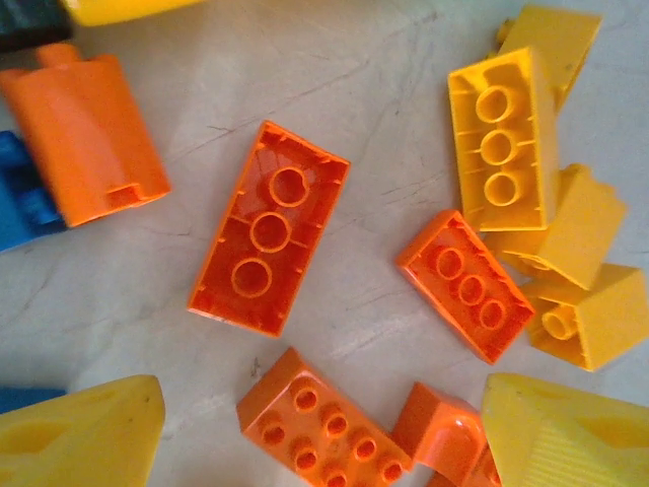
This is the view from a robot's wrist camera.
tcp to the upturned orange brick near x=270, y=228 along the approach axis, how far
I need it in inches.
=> About 2.1 inches.
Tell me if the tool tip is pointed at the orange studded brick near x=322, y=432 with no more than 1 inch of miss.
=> Nope.
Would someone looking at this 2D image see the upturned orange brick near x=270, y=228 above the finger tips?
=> Yep.
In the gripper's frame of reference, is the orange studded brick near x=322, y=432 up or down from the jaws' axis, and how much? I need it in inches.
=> Down: 2.0 inches.
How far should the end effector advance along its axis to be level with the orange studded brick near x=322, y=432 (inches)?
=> About 1.2 inches.
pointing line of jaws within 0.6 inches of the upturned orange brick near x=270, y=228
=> Nope.
